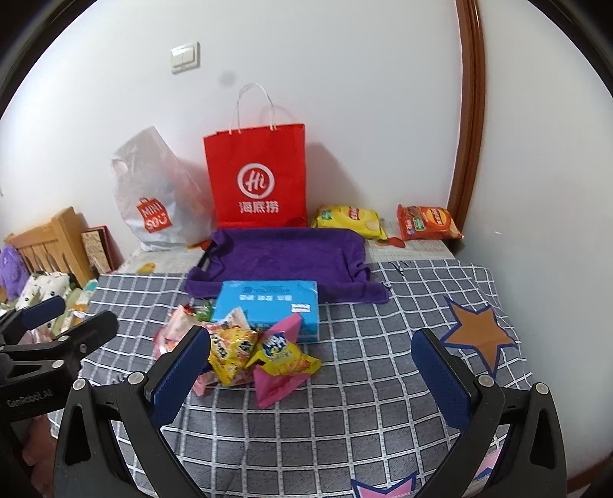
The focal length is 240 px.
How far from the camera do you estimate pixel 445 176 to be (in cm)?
59.9

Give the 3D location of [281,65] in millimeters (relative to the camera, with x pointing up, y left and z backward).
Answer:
(471, 73, -420)

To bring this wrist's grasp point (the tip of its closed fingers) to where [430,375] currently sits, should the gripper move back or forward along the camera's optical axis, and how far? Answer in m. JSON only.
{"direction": "back", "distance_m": 0.045}

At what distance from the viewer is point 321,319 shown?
385 mm

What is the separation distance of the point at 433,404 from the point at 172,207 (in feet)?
2.076

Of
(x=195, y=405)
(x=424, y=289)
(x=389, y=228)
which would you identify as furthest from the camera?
(x=389, y=228)

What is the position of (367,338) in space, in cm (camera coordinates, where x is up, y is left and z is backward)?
(-12.1, -8.9, -35.0)

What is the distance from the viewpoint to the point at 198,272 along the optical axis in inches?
16.89

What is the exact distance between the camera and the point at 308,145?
0.556 metres

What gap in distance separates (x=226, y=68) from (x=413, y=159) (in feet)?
1.832

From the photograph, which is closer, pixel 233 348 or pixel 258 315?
pixel 233 348

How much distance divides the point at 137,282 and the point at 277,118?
0.517 meters

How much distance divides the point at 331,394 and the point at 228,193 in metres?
0.469

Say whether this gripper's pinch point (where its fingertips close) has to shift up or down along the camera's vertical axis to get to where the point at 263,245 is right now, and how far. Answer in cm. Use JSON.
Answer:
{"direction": "up", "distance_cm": 7.3}

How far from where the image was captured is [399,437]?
21.9cm

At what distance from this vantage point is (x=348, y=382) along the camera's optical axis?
0.953 ft

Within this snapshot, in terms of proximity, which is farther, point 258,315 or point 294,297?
point 294,297

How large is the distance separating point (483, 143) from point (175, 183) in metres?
0.816

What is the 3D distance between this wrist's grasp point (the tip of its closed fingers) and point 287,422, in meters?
0.197

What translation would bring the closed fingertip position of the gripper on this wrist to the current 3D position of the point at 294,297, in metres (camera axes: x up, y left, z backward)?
(-0.016, 0.026, -0.215)

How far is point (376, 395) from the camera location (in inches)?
10.54

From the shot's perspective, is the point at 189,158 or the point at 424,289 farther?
the point at 189,158

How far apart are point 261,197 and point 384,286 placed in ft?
1.090

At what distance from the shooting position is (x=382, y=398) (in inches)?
10.33

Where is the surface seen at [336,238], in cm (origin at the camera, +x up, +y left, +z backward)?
(5.4, -6.0, -55.5)

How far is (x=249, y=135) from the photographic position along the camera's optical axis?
0.434 metres

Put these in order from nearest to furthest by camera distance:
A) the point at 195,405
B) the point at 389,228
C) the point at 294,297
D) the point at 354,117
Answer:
1. the point at 195,405
2. the point at 294,297
3. the point at 354,117
4. the point at 389,228
